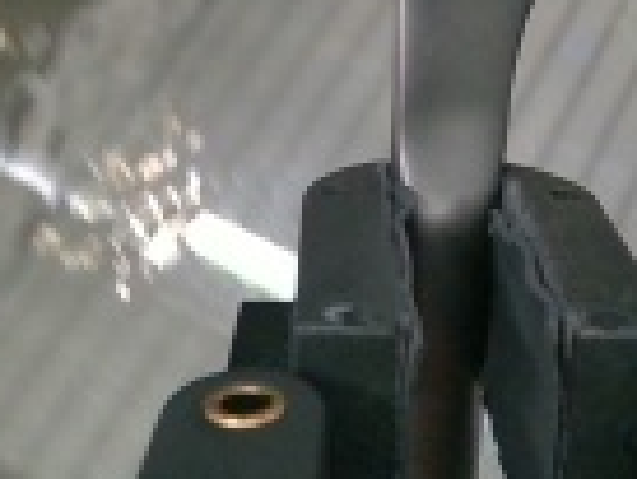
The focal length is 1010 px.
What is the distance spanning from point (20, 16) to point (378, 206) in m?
0.142

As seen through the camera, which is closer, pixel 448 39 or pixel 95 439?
pixel 448 39

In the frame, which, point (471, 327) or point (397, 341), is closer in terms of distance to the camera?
point (397, 341)

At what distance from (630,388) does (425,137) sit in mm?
27

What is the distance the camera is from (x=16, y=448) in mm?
204

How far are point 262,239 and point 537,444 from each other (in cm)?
14.2

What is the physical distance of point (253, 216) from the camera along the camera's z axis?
0.220 m

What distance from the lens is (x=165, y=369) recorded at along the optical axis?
20.8cm

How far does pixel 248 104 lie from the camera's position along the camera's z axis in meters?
0.231

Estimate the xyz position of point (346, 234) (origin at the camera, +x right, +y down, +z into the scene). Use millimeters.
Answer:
(2, -1, 87)

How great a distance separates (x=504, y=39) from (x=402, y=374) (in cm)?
2.9

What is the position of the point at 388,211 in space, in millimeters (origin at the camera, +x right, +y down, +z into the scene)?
(6, -3, 90)

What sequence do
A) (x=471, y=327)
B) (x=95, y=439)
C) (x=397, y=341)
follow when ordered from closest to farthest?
(x=397, y=341), (x=471, y=327), (x=95, y=439)

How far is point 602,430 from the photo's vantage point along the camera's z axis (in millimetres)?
74

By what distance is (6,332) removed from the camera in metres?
0.213

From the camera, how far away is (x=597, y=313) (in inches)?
2.92

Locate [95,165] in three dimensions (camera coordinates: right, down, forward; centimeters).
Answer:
(-5.0, -1.7, 22.7)

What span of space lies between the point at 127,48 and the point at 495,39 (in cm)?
15.9

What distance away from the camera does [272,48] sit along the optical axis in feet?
0.776

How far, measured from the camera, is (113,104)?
228 mm

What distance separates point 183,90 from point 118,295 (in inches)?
2.00

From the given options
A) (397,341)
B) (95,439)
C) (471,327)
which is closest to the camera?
(397,341)
